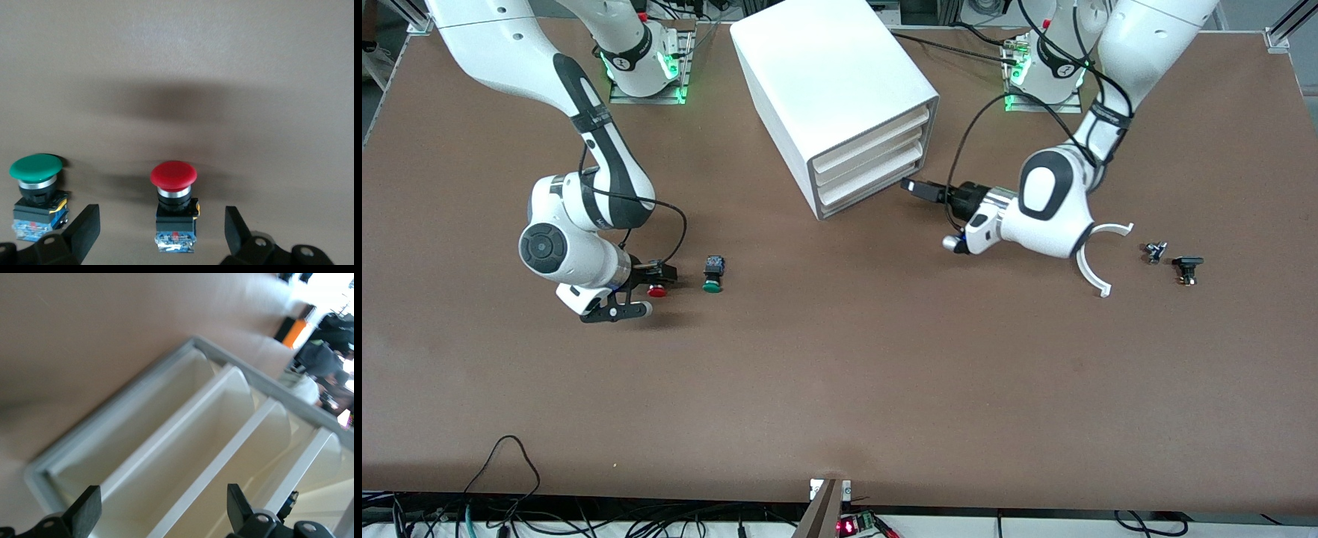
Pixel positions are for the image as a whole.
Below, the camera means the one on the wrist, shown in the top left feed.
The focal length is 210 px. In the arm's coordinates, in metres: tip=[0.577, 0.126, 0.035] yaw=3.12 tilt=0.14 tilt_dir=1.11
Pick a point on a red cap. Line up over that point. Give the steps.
Red cap: pixel (174, 175)
Where the gripper would land: (165, 202)
Error right in the image: about 0.008 m
Error up in the image: about 0.021 m
Image right, in the arm's axes = (cos(yaw), sin(yaw)) = (cos(3.12), sin(3.12)) = (-1.000, 0.022)
Image up, in the arm's axes = (-sin(yaw), cos(yaw)) = (-0.022, -1.000)
Move = error right * image right + error up * image up = 0.008 * (-1.000, 0.022) + 0.021 * (-0.022, -1.000) = (-0.008, -0.021) m
Goal = tip + move = (0.577, 0.126) + (-0.008, -0.021) = (0.569, 0.105) m
Length of the move = sqrt((-0.008)^2 + (-0.021)^2) = 0.022 m
Lined up before moving (within 0.02 m)? 0.022 >= 0.02, so no
